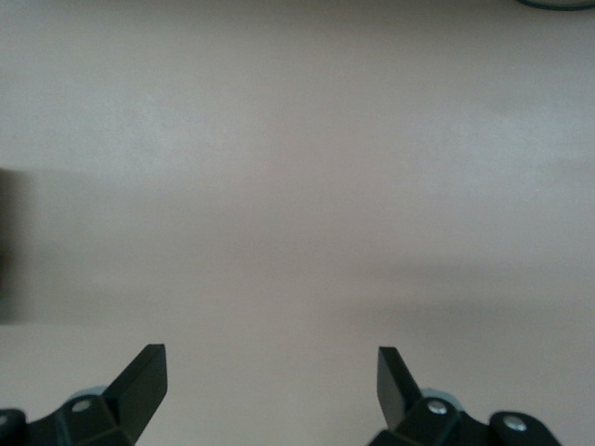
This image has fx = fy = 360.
What's farther from the viewpoint: the spot at pixel [155, 117] or the spot at pixel [522, 426]?
Answer: spot at pixel [155, 117]
How far is the spot at pixel [179, 353] located from the spot at pixel [530, 287]? I need it in inches.
Answer: 22.9
How far away from the viewer does the spot at pixel [218, 346] sit? I need it in inches.
Answer: 23.1
